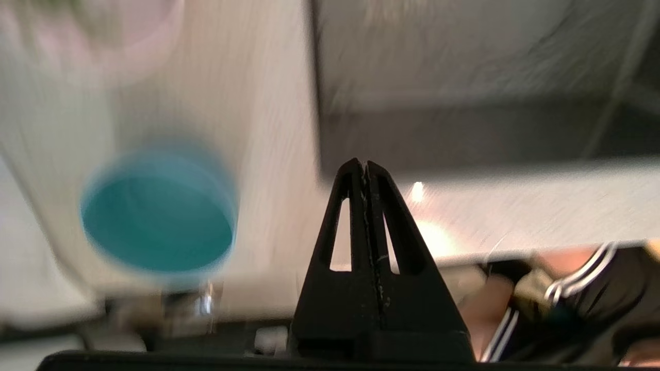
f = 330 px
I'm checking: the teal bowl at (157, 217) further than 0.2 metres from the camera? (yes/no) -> yes
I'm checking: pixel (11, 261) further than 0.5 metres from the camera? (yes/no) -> no
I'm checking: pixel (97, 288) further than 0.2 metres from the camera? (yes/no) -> yes
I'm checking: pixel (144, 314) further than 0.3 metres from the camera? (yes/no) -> yes
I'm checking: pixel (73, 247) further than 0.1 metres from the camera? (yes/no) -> yes
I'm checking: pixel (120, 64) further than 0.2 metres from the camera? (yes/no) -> yes
